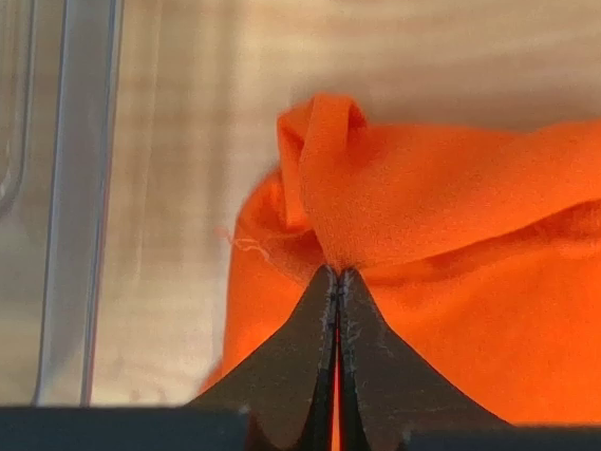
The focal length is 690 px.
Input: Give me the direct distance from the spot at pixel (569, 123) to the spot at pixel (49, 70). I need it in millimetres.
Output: Close to 185 millimetres.
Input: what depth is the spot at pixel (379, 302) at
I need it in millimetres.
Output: 237 millimetres.
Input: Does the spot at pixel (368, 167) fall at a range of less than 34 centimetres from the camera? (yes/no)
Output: Yes
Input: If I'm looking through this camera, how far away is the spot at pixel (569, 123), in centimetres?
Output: I'd estimate 23.5 centimetres.
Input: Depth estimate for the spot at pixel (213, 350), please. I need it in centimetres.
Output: That's 25.5 centimetres.
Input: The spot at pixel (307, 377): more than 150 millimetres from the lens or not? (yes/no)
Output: No
